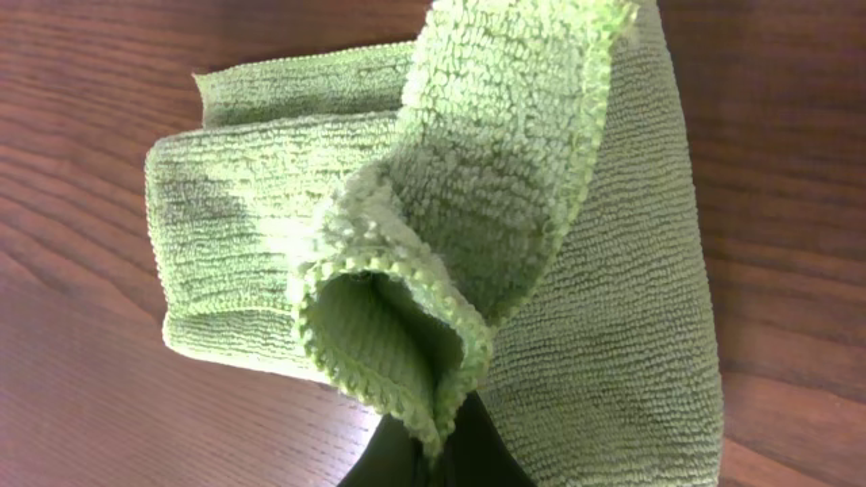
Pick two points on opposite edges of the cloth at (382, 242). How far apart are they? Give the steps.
Real size ~ 18.7 cm
Edges: (153, 242), (698, 242)
Apparent size = 698 - 153 = 545 px
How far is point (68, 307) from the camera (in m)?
0.231
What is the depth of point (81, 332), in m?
0.229
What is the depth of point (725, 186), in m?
0.127
